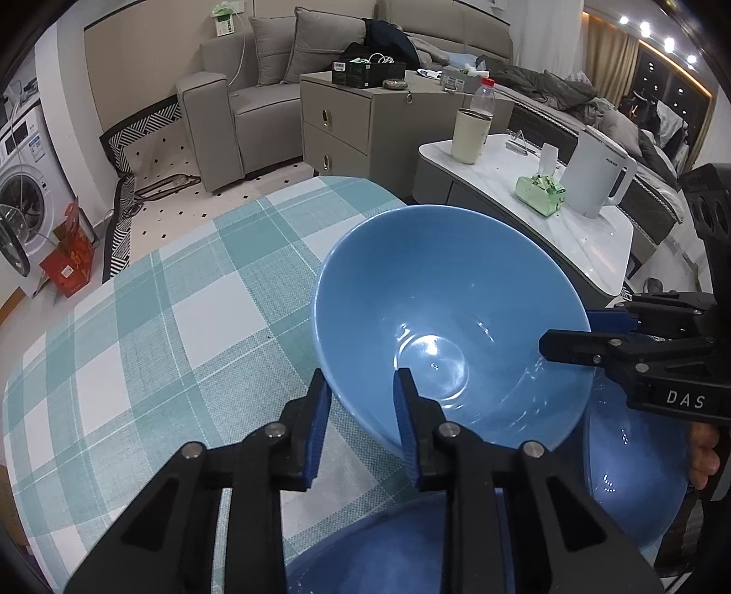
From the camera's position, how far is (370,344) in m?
0.172

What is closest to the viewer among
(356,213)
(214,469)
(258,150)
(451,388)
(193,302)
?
(214,469)

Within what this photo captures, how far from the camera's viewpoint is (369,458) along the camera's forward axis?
17.1 centimetres

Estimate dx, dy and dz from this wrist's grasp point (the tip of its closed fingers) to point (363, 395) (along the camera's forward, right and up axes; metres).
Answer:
(0.007, 0.000, -0.012)

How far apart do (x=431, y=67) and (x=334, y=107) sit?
0.889 metres

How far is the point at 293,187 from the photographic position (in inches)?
13.34

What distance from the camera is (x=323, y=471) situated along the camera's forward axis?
0.163 metres

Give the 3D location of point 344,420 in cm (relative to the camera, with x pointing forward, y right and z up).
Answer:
(18.6, -1.3, -8.2)

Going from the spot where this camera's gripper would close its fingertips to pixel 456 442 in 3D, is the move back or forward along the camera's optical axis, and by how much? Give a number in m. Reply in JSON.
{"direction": "back", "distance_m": 0.059}

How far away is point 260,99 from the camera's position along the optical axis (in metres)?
0.936

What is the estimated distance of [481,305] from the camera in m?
0.201

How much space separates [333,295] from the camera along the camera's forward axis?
14.9cm

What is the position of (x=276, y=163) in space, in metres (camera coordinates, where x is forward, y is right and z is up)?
(1.229, -0.433, 0.701)

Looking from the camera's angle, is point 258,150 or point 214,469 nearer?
point 214,469

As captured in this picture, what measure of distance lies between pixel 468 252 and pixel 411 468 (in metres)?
0.163

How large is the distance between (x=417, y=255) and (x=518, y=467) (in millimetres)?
158

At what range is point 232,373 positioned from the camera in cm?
19.8

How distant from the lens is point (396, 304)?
0.197 m

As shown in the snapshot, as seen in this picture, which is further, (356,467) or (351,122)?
(351,122)

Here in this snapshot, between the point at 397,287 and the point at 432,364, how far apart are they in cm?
6.2

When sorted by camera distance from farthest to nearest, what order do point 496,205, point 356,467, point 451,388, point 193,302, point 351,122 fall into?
point 351,122, point 496,205, point 193,302, point 451,388, point 356,467

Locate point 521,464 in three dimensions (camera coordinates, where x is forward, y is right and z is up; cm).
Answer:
(6.1, 4.5, -4.6)

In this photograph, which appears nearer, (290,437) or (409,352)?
(290,437)

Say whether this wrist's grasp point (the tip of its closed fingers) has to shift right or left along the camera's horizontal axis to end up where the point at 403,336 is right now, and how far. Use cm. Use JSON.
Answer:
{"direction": "right", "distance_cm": 2.9}

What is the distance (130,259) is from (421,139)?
3.815 ft

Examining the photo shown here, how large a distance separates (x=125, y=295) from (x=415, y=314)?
305mm

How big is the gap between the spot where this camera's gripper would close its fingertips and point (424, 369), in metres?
0.077
